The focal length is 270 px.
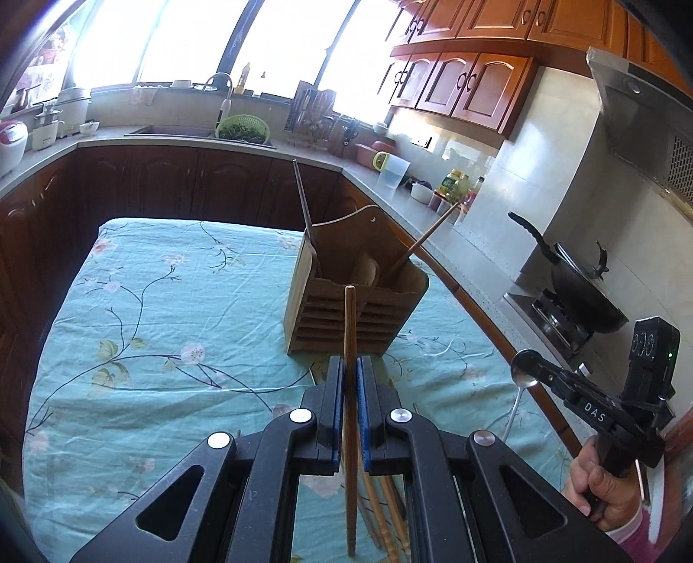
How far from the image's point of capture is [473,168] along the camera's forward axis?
1.174 metres

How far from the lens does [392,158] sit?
116.1 cm

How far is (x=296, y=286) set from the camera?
0.298 metres

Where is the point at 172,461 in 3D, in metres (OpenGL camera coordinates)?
(-0.159, -0.147, -0.163)

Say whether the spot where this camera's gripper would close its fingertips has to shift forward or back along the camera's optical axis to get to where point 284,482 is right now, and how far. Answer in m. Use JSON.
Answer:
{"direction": "back", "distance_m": 0.083}

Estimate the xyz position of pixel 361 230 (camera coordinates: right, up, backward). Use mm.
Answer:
(12, 78, -309)

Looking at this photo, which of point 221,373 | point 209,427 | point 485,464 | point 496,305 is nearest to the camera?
point 485,464

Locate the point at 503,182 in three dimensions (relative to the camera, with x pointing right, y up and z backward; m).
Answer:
(0.577, 0.429, -0.821)

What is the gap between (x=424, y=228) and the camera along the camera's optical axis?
82.4 cm

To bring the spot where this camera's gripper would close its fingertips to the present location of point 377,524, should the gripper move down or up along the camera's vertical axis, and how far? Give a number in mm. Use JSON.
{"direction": "down", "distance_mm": 184}

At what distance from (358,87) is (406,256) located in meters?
1.909

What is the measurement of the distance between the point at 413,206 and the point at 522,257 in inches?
19.90

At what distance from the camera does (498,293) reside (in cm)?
62.8

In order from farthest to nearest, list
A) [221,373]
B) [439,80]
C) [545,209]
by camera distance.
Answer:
[439,80]
[545,209]
[221,373]

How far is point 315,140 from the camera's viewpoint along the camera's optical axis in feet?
4.694

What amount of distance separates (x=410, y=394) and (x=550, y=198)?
31.81 inches

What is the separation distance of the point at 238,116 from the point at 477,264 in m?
1.425

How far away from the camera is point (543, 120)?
0.617 m

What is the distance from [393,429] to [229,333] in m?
0.288

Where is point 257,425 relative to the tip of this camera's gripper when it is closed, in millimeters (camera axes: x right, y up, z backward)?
(-93, -93, -102)

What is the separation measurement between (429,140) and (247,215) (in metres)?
1.213

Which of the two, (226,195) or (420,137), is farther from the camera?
(420,137)

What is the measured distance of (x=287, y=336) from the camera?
0.324 metres

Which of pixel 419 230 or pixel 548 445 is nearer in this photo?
pixel 548 445

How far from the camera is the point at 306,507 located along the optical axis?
182 millimetres

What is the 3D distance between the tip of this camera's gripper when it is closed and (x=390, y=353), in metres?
0.271

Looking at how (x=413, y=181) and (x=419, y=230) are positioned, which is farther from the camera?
(x=413, y=181)
